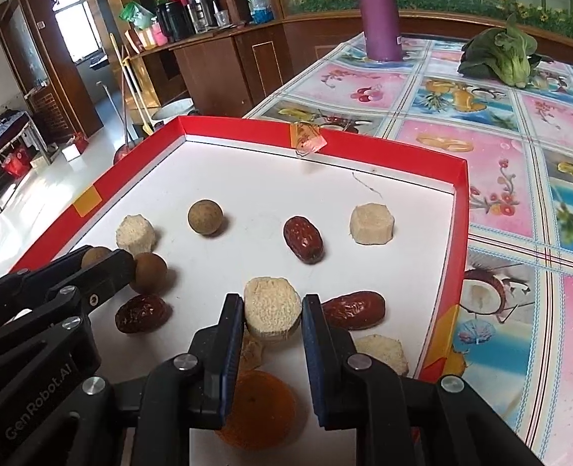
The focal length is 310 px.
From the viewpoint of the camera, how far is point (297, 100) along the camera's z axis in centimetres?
33.3

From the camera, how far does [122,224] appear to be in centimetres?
18.5

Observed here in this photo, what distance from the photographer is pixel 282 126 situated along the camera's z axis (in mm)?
233

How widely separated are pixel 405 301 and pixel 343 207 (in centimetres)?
7.7

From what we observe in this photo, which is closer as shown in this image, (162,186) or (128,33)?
(162,186)

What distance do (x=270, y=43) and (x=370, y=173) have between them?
4.395ft

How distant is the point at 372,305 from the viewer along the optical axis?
0.437 ft

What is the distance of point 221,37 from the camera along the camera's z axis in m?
1.20

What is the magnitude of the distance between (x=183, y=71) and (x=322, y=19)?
0.81 meters

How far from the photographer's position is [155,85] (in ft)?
5.71

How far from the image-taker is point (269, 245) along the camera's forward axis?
0.600ft

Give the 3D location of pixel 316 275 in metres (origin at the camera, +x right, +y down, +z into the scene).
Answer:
(0.016, 0.023, 0.163)

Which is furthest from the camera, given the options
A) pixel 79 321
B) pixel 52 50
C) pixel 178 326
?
pixel 52 50

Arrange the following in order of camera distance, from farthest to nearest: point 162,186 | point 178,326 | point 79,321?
point 162,186 → point 178,326 → point 79,321

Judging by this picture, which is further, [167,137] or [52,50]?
[52,50]

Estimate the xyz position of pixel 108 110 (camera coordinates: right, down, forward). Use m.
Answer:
(-2.212, -1.525, 3.178)

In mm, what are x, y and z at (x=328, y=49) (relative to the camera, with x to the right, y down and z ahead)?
(199, -815, 1203)

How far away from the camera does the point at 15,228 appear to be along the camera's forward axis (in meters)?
1.88

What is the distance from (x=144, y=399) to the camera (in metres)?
0.06

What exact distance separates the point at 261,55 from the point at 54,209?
1903 millimetres

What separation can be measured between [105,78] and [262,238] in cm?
430.9

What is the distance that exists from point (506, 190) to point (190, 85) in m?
1.69

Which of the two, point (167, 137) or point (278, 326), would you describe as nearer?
point (278, 326)
